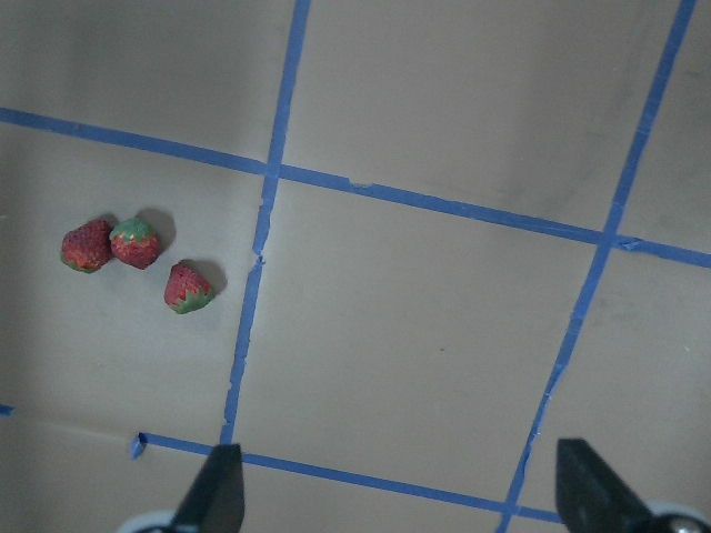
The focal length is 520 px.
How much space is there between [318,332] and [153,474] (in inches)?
7.51

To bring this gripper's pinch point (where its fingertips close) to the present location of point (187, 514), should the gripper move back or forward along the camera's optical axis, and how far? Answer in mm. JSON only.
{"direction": "back", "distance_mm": 50}

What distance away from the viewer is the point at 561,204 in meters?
0.363

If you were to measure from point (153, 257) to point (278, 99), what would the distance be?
0.462 feet

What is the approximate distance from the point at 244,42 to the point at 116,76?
3.59 inches

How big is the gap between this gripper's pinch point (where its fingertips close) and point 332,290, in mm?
229

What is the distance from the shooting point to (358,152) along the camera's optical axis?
1.172ft

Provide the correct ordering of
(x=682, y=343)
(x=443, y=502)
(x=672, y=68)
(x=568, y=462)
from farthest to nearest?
(x=443, y=502)
(x=682, y=343)
(x=672, y=68)
(x=568, y=462)

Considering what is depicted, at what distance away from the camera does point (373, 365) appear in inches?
15.72

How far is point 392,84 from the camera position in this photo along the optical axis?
0.345 metres

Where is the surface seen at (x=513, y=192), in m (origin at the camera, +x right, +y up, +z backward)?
(0.110, 0.053, -0.362)

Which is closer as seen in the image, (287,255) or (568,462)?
(568,462)

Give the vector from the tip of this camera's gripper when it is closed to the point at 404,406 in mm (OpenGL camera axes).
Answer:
(26, -52, -247)

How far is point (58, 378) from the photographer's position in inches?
16.10

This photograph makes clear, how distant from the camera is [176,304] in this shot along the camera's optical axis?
35.9 cm

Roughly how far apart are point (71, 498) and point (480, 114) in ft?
1.489

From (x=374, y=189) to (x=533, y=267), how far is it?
12.9 cm

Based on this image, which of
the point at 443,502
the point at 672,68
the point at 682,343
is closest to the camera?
the point at 672,68

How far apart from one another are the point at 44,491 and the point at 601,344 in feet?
1.553

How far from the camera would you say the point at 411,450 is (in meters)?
0.418

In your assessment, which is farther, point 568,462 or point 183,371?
point 183,371

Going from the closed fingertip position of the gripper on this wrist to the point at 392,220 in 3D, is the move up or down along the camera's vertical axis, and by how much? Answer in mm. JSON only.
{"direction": "up", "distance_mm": 92}

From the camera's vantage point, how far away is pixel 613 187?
359 mm

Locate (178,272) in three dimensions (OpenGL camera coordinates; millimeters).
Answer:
(-127, -3, -366)

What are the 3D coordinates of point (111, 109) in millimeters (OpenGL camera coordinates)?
(-169, 110, -354)

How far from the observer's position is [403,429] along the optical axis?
0.413 meters

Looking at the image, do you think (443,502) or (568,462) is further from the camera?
(443,502)
